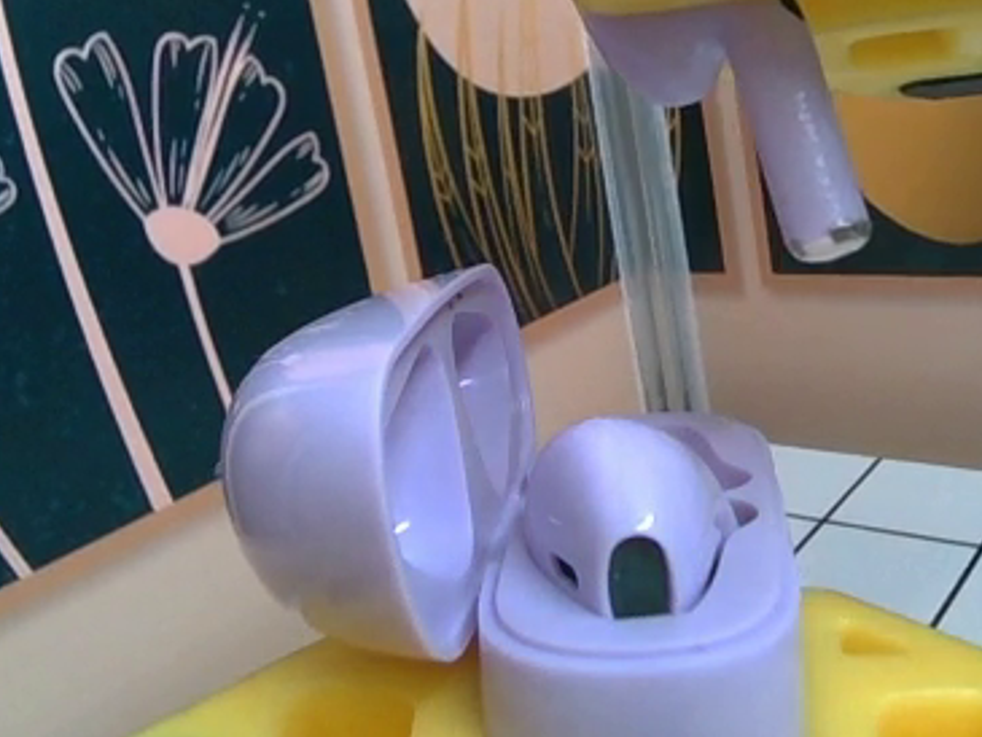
Q1. Does the earbud at [628, 515] fit in 2.7 centimetres of space side to side?
A) Yes B) No
A1. A)

Q2. Could you estimate how far the earbud at [628, 515] is from the camera?
A) 6 centimetres B) 4 centimetres
A2. A)

Q3. Need depth of the lid from the camera.
A) 4 centimetres B) 6 centimetres
A3. B)

